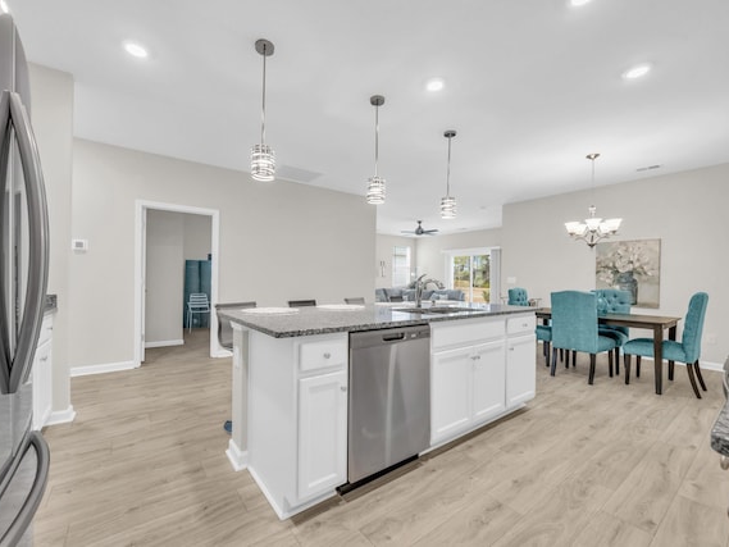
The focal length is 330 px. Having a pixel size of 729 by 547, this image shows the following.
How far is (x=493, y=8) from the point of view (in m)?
1.88

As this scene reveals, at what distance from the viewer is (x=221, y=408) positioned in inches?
110

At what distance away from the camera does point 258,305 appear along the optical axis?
4793 millimetres

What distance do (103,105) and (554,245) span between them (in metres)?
6.64

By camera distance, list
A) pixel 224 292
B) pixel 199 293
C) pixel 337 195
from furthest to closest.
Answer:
pixel 199 293
pixel 337 195
pixel 224 292

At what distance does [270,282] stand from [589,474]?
414cm

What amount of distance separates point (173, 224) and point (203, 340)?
2.04 meters

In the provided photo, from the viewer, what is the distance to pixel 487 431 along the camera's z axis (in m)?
2.52

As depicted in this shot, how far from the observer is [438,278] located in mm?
11312

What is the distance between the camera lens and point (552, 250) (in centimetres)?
609

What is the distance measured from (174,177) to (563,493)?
15.9ft

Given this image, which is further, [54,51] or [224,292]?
[224,292]

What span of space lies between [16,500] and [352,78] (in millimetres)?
2789

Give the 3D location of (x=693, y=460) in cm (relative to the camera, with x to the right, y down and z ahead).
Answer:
(205, 117, 217)

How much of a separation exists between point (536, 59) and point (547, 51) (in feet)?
0.28

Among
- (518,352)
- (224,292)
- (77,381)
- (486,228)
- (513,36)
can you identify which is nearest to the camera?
(513,36)

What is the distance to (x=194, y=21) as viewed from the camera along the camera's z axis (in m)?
1.94

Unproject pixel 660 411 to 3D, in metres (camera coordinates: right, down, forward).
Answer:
(2.52, 1.19, 2.97)

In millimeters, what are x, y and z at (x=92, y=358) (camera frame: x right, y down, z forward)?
(-3081, 955, 3602)

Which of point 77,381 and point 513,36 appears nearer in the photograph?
point 513,36

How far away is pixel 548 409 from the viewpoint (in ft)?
9.73

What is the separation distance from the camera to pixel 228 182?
455cm

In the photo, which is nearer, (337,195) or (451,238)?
(337,195)
